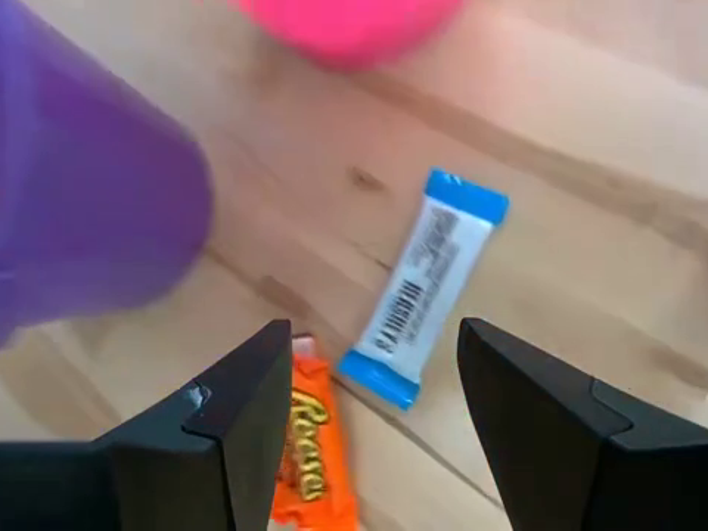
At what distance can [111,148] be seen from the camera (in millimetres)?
171

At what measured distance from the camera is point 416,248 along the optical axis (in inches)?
8.01

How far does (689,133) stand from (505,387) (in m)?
0.15

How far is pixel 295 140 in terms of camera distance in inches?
9.24

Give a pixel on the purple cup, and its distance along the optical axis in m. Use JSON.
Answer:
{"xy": [6, 192], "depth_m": 0.132}

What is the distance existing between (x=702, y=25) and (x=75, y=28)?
0.33 m

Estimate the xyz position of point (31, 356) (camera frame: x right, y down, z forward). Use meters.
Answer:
(-0.194, 0.055, 0.281)

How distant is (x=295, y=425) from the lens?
195mm

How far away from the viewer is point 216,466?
0.177 feet

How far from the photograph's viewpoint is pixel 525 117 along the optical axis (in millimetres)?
200

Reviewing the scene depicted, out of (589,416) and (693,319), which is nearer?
(589,416)

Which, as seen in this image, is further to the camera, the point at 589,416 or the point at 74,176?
the point at 74,176

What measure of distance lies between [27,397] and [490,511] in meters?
0.27

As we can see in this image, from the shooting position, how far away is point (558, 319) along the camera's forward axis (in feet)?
0.62

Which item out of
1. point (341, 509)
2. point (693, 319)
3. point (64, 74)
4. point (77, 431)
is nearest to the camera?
point (64, 74)

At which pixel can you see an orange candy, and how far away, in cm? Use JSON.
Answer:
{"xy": [309, 457], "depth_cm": 19.5}

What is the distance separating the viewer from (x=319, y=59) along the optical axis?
22.7cm

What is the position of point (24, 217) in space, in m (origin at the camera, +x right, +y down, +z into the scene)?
(-0.098, -0.014, 0.139)

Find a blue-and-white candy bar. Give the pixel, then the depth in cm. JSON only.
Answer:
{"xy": [427, 288], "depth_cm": 20.0}

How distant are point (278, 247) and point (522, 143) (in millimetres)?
119
